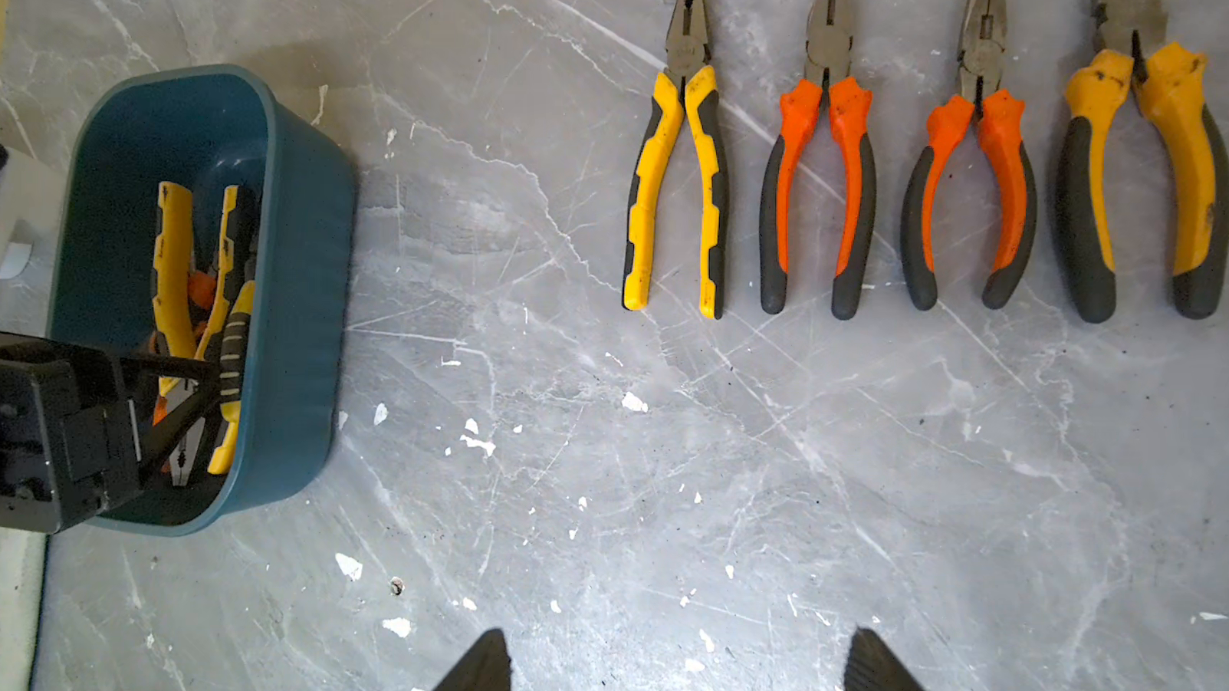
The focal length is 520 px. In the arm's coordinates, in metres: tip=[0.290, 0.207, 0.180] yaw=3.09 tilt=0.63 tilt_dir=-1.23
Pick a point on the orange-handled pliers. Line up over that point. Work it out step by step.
Orange-handled pliers: at (828, 27)
Going straight down, the gripper lands at: (761, 515)
Gap right in the image ≈ 0.037 m
Gap up in the image ≈ 0.228 m
Image right, in the arm's axes = (cos(yaw), sin(yaw)) = (cos(3.09), sin(3.09)) = (-0.999, 0.052)
Image up, in the arm's axes = (-sin(yaw), cos(yaw)) = (-0.052, -0.999)
Move = gap right × image right + gap up × image up = 0.037 × (-0.999, 0.052) + 0.228 × (-0.052, -0.999) = (-0.049, -0.226) m
Target = tip + move = (0.290, 0.207) + (-0.049, -0.226) = (0.241, -0.019) m
Length of the move = √((-0.049)² + (-0.226)²) = 0.231 m
Lined up to begin with (within 0.02 m)? 0.231 ≥ 0.02, so no
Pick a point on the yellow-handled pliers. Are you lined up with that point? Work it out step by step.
Yellow-handled pliers: at (685, 90)
Going straight down, the gripper lands at: (761, 515)
Gap right in the image ≈ -0.036 m
Gap up in the image ≈ 0.206 m
Image right, in the arm's axes = (cos(yaw), sin(yaw)) = (cos(3.09), sin(3.09)) = (-0.999, 0.052)
Image up, in the arm's axes = (-sin(yaw), cos(yaw)) = (-0.052, -0.999)
Move = gap right × image right + gap up × image up = -0.036 × (-0.999, 0.052) + 0.206 × (-0.052, -0.999) = (0.025, -0.208) m
Target = tip + move = (0.290, 0.207) + (0.025, -0.208) = (0.315, -0.001) m
Length of the move = √(0.025² + (-0.208)²) = 0.209 m
Lined up (within 0.02 m)? 0.209 ≥ 0.02, so no
